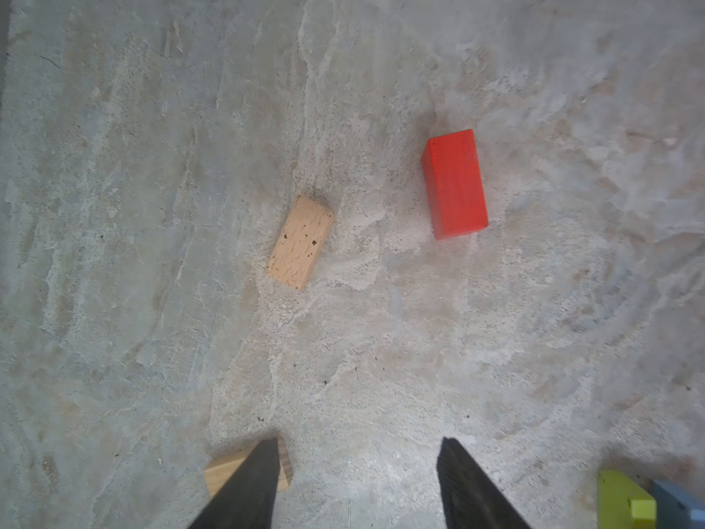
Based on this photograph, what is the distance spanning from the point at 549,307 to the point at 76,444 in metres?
0.387

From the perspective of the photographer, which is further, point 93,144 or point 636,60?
point 93,144

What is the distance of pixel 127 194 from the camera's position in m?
0.245

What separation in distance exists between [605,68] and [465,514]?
0.934ft

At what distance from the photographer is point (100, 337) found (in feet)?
0.801

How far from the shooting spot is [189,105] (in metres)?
0.243

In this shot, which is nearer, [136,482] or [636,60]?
[636,60]

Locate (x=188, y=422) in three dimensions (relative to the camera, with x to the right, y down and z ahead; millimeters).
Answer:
(-130, 118, 236)

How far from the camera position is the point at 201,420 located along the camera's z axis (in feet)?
0.773

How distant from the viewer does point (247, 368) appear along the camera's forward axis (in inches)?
9.21

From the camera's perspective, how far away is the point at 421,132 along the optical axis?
228 mm

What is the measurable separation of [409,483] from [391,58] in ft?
0.983

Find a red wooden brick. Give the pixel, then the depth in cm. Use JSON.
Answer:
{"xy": [456, 184], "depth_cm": 19.6}

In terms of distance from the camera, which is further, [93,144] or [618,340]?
[93,144]

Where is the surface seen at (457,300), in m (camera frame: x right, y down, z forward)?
(0.079, 0.026, 0.222)

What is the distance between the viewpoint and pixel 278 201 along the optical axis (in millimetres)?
236

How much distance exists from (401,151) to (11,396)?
0.367m

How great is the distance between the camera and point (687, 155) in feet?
0.696
